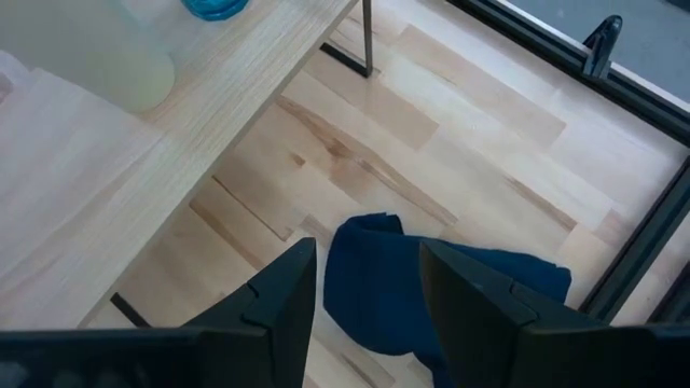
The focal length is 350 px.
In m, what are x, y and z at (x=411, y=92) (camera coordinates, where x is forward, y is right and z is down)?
(0.422, 0.082, -0.123)

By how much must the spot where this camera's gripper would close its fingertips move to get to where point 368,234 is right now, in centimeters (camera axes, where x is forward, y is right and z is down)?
(25.8, 1.6, 2.3)

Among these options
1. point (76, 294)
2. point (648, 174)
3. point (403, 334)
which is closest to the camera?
point (76, 294)

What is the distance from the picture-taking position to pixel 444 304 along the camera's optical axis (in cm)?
9.0

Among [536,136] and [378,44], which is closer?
[536,136]

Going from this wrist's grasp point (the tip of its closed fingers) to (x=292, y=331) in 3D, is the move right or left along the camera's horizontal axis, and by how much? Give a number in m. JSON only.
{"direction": "left", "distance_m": 0.021}

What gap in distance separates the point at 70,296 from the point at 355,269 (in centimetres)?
23.8

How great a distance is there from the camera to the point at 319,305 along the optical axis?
0.38m

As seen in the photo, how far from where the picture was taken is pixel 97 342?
35 mm

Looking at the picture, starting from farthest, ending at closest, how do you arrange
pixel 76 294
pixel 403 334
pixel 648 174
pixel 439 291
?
pixel 648 174 → pixel 403 334 → pixel 76 294 → pixel 439 291

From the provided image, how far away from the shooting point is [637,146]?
0.38m

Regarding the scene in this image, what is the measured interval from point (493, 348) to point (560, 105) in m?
0.42

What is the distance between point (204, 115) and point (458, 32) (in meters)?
0.33

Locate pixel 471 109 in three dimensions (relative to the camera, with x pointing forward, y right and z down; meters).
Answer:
(0.410, 0.150, -0.099)

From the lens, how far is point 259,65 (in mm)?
287

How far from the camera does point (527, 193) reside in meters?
0.38

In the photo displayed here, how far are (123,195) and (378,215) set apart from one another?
0.24 metres

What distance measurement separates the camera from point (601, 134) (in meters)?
0.39

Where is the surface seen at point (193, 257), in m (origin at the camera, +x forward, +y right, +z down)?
(0.408, -0.173, 0.072)

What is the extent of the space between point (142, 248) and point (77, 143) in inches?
4.36

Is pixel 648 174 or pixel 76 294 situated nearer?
pixel 76 294

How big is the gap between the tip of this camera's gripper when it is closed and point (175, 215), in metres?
0.22

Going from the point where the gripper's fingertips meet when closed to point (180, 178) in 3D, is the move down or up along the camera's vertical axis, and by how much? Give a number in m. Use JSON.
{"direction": "up", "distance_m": 0.031}

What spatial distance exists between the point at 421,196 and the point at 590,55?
244 mm

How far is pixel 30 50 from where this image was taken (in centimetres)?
19.5

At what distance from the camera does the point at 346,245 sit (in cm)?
37.1

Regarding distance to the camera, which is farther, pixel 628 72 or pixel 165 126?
pixel 628 72
